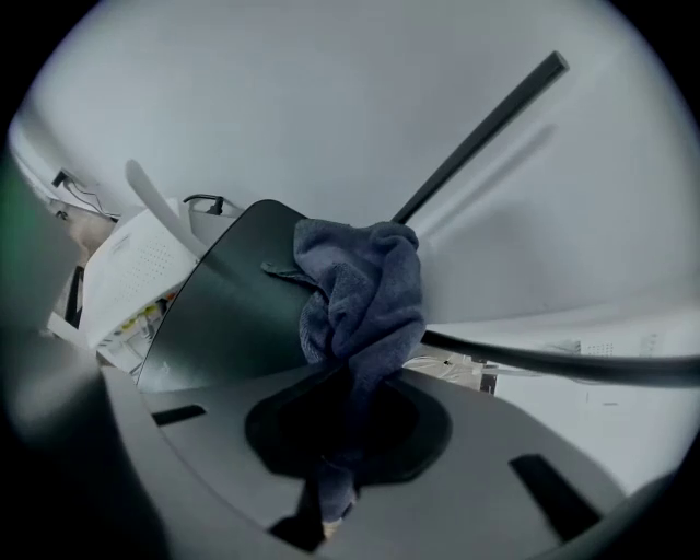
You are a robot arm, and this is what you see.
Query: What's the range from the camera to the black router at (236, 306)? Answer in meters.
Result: ~0.102 m.
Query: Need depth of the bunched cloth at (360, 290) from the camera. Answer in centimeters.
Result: ~10.1 cm.
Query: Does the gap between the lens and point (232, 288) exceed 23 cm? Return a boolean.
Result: False
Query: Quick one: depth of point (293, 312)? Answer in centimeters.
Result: ~12.0 cm.
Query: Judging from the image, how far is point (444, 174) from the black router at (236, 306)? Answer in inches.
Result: ~6.3 in.
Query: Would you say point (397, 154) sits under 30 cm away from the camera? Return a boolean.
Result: True
